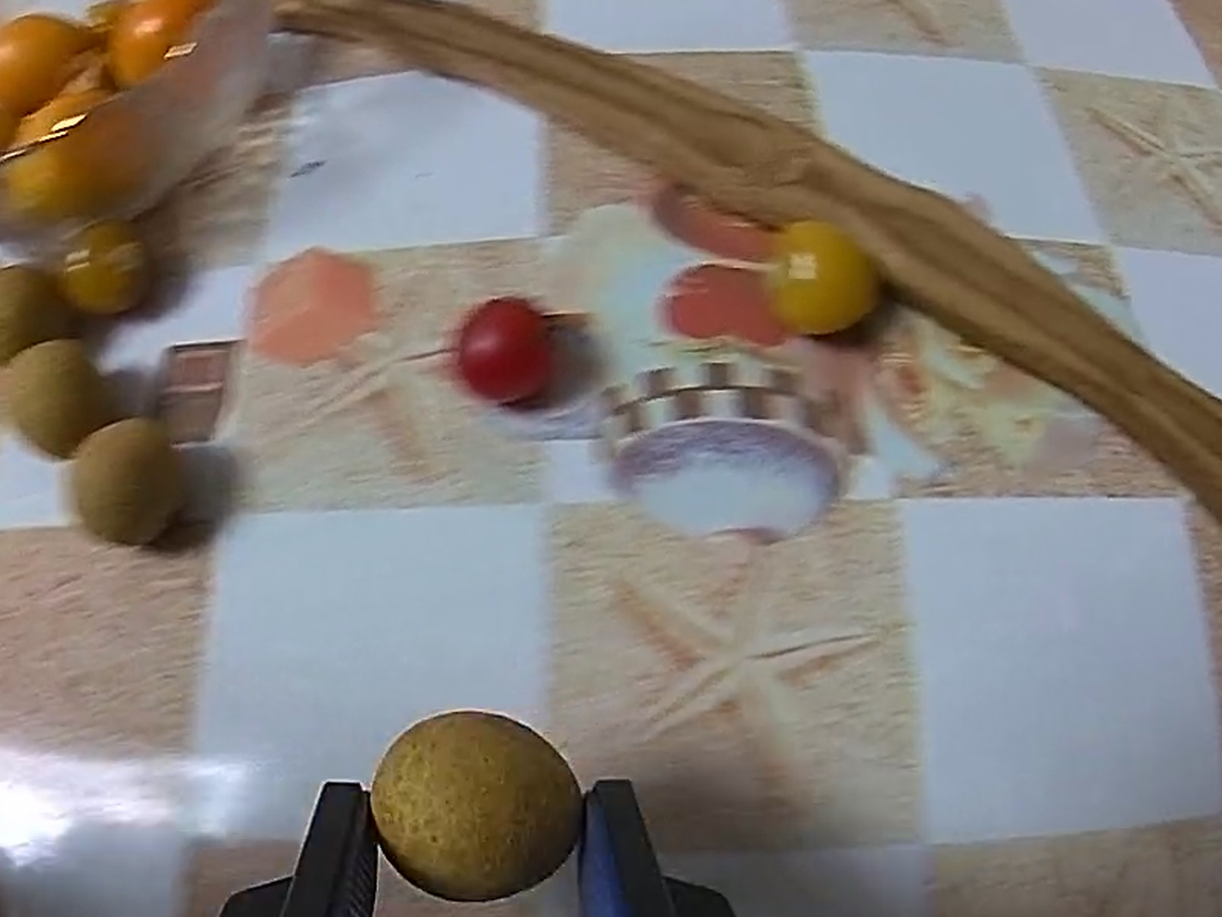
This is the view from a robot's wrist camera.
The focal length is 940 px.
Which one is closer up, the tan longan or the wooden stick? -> The tan longan is closest.
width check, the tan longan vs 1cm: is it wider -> Yep
